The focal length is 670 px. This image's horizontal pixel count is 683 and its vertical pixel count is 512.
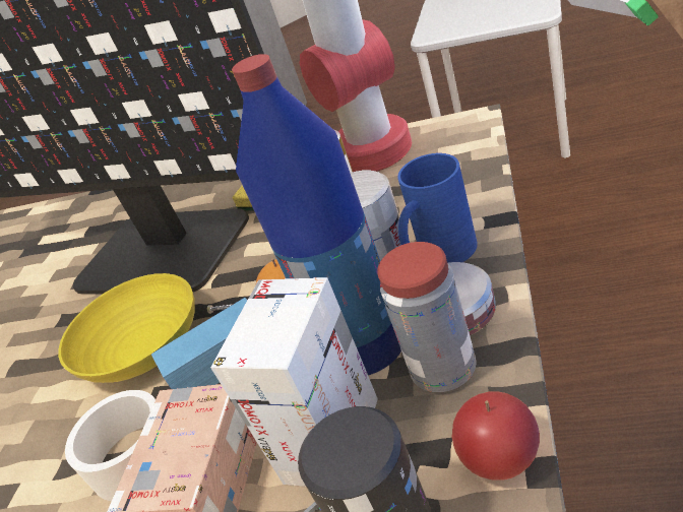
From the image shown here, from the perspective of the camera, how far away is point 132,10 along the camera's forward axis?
697mm

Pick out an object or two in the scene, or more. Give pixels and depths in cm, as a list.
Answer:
- bottle (311, 205): 53.9 cm
- bowl (127, 328): 82.8 cm
- monitor (94, 114): 81.2 cm
- box (291, 367): 47.8 cm

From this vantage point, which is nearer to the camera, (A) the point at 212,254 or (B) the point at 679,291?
(A) the point at 212,254

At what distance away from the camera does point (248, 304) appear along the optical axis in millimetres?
542

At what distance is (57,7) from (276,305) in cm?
43.7

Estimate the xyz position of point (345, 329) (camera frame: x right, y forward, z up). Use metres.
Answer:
(0.003, 0.567, -0.062)

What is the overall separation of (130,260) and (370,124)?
381mm

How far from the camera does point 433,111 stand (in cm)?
212.2

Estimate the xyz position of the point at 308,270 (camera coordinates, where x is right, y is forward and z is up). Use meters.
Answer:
(-0.028, 0.578, -0.013)

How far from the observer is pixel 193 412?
59.4cm

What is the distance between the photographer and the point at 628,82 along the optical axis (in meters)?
2.366

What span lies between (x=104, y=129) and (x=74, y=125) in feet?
0.136

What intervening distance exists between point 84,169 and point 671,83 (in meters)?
2.080

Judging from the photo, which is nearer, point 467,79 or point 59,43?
point 59,43

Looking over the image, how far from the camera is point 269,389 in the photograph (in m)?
0.496

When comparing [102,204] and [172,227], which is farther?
[102,204]

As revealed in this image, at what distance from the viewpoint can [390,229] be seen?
0.723 m

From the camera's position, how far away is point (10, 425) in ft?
2.501
